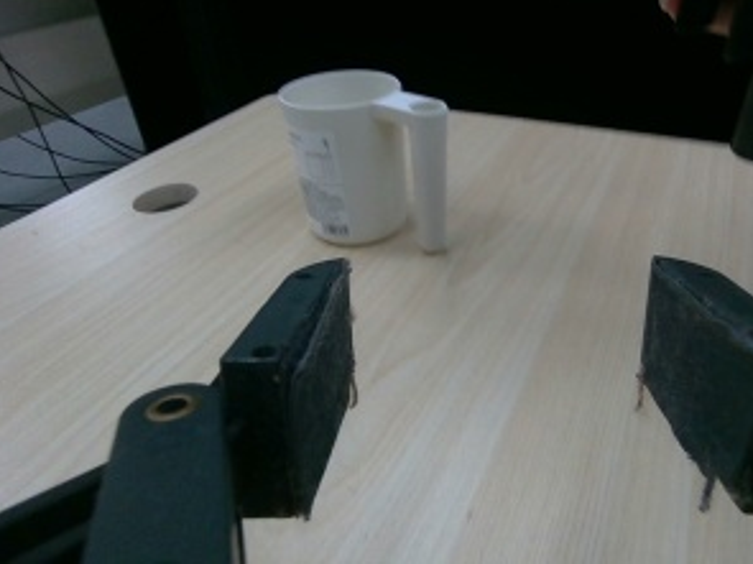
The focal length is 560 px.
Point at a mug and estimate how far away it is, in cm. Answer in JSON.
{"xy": [343, 154], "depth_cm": 33.0}
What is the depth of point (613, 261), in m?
0.354
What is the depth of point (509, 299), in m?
0.324
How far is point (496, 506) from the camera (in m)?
0.219
